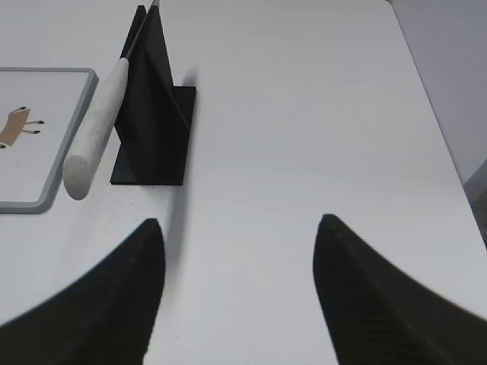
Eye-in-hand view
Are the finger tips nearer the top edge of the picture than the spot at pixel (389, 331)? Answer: Yes
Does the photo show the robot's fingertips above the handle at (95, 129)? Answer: No
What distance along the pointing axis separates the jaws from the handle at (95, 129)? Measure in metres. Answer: 0.150 m
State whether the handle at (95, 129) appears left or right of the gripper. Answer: Left
